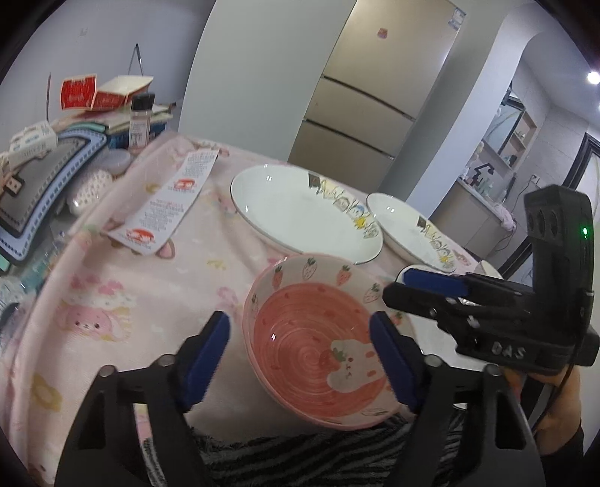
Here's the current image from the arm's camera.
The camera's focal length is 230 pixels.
> Straight-line distance, the spice bottle at (141,120) to the pink strawberry bowl at (319,337) (cm)? Format: JSON
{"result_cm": 38.7}
> Say whether the pink strawberry bowl at (319,337) sits closer to the lens than the leaflet at (169,202) does. Format: JSON
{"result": true}
> Camera distance of the spice bottle at (141,120) (cm)? Format: JSON
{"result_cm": 25.0}
> I need to know which of the spot at (484,309) and the fridge at (375,86) is farther from the camera. Format: JSON
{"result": "fridge at (375,86)"}
> Depth-wise, which is further back, the spot at (385,239) or the spot at (210,110)? Format: JSON
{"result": "spot at (210,110)"}
